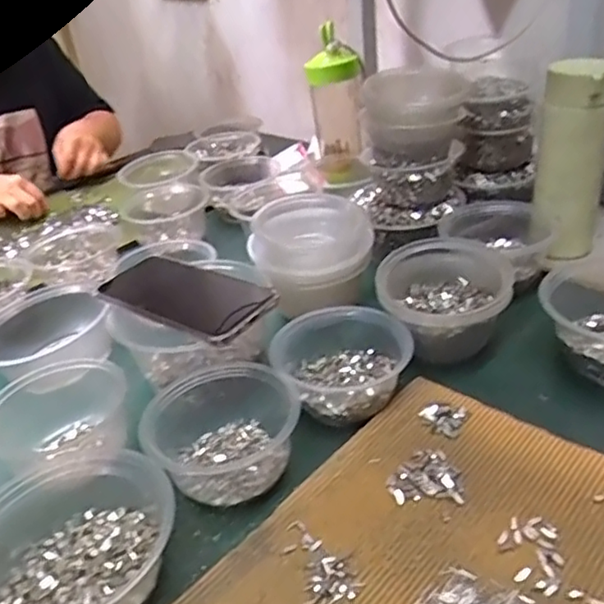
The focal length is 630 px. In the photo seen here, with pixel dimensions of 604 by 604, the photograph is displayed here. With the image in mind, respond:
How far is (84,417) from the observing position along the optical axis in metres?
0.556

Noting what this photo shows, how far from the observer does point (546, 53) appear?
2.214 ft

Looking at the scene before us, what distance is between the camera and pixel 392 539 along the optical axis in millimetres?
409

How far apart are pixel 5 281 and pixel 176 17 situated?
2.729 feet

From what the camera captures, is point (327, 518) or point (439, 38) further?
point (439, 38)

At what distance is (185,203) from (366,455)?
0.535 metres

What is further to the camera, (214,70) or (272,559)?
(214,70)

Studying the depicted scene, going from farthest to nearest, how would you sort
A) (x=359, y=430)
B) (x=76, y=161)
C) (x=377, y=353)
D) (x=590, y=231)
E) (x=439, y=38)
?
1. (x=76, y=161)
2. (x=439, y=38)
3. (x=590, y=231)
4. (x=377, y=353)
5. (x=359, y=430)

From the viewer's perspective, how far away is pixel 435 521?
414 mm

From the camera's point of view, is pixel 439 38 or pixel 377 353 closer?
pixel 377 353

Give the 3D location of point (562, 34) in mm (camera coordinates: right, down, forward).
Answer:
(285, -292, 688)

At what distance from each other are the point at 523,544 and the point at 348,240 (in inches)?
12.97

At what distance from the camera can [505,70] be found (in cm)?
74.9

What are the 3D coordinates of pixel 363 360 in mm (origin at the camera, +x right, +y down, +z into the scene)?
(54, 52, 558)

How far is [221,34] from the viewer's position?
4.133 feet

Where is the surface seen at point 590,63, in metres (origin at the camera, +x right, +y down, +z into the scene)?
(0.270, -0.223, 0.589)

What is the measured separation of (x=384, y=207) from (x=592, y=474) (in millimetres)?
366

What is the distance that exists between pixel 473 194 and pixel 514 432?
1.139 ft

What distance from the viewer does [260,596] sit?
1.277 ft

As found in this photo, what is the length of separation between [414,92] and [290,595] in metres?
0.527

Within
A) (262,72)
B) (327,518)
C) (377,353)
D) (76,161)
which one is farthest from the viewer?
(262,72)

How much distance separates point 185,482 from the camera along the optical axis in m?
0.462

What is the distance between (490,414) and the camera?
19.45 inches
